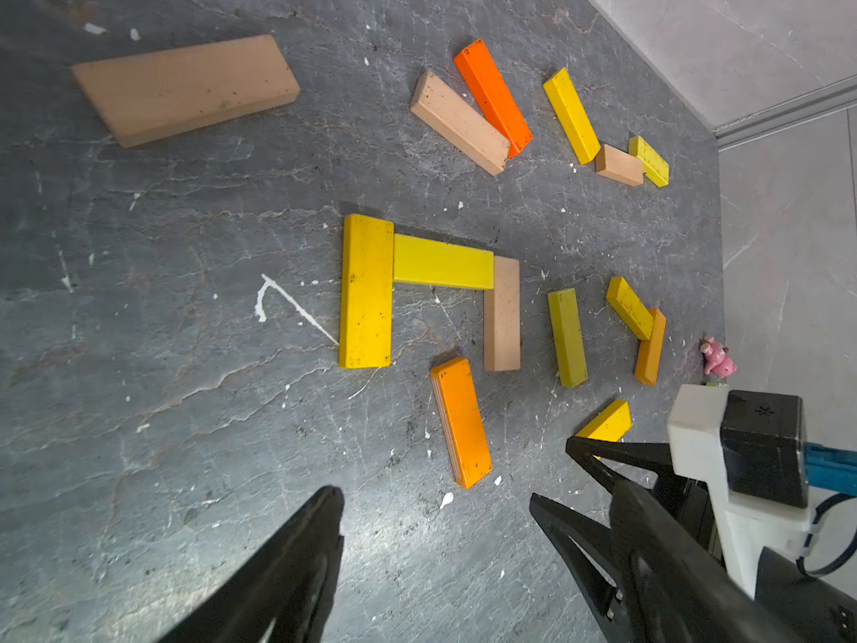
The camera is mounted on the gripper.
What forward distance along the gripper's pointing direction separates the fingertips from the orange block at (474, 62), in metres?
0.288
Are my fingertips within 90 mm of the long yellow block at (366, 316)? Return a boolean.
false
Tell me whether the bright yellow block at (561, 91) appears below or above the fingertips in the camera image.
above
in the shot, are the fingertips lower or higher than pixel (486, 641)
higher
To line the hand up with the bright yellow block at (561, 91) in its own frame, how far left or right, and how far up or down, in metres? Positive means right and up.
0.086, 0.102
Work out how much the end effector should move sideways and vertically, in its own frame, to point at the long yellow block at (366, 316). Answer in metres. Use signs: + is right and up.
-0.069, -0.020
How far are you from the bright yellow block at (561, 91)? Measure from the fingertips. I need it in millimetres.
384
